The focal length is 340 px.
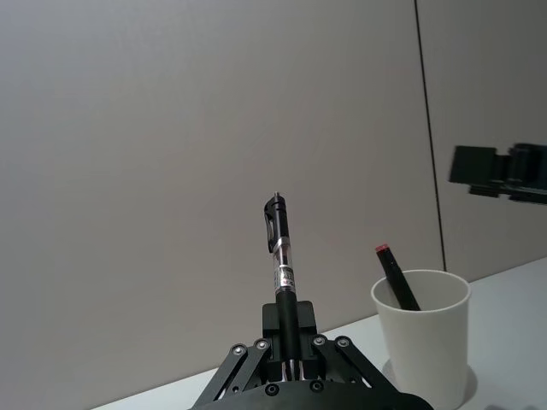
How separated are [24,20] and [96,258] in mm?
268

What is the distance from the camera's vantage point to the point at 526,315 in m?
0.44

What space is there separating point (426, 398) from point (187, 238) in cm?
30.4

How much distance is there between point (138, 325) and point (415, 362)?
12.32 inches

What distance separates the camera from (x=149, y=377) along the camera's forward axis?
41.7 centimetres

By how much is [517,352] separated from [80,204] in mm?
521

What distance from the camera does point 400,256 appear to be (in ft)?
1.64

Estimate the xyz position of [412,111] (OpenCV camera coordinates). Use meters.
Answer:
(0.198, -0.128, 0.484)

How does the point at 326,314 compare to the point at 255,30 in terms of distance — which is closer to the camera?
the point at 255,30

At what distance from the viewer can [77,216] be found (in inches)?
15.04

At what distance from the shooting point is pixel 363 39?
0.45m

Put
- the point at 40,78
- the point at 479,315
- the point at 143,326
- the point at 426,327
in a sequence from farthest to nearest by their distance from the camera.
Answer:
the point at 479,315 → the point at 143,326 → the point at 40,78 → the point at 426,327

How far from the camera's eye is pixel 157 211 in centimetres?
40.5

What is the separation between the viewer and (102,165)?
38.4 cm

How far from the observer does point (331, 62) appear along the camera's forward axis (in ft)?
1.46

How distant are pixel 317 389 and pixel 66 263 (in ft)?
1.22

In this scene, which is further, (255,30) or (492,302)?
(492,302)

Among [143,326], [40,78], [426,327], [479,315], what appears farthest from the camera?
[479,315]

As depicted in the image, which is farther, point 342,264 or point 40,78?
point 342,264

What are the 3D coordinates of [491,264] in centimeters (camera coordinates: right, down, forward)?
(35.4, 10.5, 54.7)

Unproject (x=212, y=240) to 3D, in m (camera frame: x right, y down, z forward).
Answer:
(-0.079, 0.051, 0.425)

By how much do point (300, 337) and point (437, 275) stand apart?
25.1 cm

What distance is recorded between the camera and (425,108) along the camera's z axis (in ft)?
1.60
